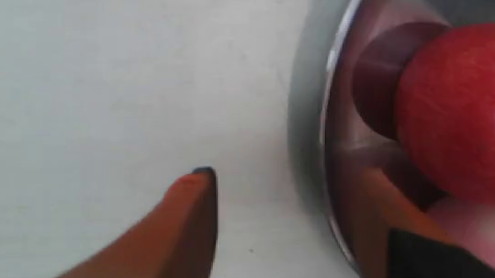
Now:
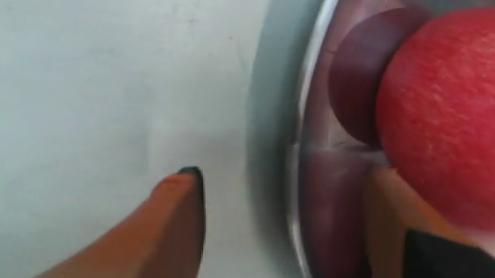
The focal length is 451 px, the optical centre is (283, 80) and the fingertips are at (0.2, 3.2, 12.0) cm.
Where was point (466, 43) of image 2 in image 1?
[451, 57]
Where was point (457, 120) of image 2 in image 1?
[442, 117]
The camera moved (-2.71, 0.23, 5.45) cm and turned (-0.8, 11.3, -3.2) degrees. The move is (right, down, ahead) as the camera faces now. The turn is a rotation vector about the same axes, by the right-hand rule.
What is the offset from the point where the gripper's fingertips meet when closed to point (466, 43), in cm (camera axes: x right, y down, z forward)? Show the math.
In image 1: (451, 57)
Lens distortion: small
With the camera's turn undone = (451, 57) rotated by (0.8, -11.3, 3.2) degrees = (357, 59)
Disparity in x = 357 - 466 = -109 px
Pixels from centre = 357 - 283 = 74 px
Depth = (focal length * move right - pixels from centre * move ahead) / disparity = (451 * (-2.71) - 74 * 5.45) / (-109) = (-1222.21 - 403.3) / (-109) = -1625.51 / (-109) = 14.9 cm
Right of the camera = (x - centre x) * depth / focal length = (466 - 283) * 14.9 / 451 = 6.0 cm
Down from the camera = (y - centre y) * depth / focal length = (43 - 80) * 14.9 / 451 = -1.2 cm
Offset = (right, down, depth) - fingertips = (6.0, -1.2, 14.9) - (0.2, 3.2, 12.0) = (5.8, -4.4, 2.9) cm
Would the fingertips close on that exact spot? no
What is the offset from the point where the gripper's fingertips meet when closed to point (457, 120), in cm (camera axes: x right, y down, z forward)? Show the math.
In image 1: (442, 117)
Lens distortion: small
With the camera's turn undone = (442, 117) rotated by (0.8, -11.3, 3.2) degrees = (345, 115)
Disparity in x = 345 - 457 = -112 px
Pixels from centre = 345 - 283 = 62 px
Depth = (focal length * move right - pixels from centre * move ahead) / disparity = (451 * (-2.71) - 62 * 5.45) / (-112) = (-1222.21 - 337.9) / (-112) = -1560.11 / (-112) = 13.9 cm
Right of the camera = (x - centre x) * depth / focal length = (457 - 283) * 13.9 / 451 = 5.4 cm
Down from the camera = (y - centre y) * depth / focal length = (120 - 80) * 13.9 / 451 = 1.2 cm
Offset = (right, down, depth) - fingertips = (5.4, 1.2, 13.9) - (0.2, 3.2, 12.0) = (5.2, -2.0, 1.9) cm
Would the fingertips close on that exact spot? no
